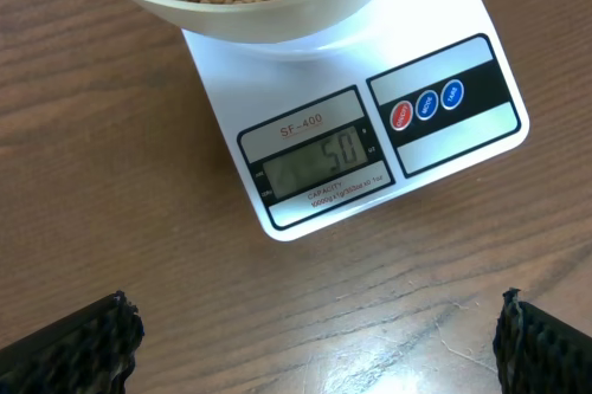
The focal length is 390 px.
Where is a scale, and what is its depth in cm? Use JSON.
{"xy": [362, 108], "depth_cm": 19.8}
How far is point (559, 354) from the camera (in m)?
0.076
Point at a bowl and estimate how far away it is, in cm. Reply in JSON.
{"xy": [278, 20], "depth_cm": 13.2}
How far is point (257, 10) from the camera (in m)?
0.119
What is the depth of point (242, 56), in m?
0.198
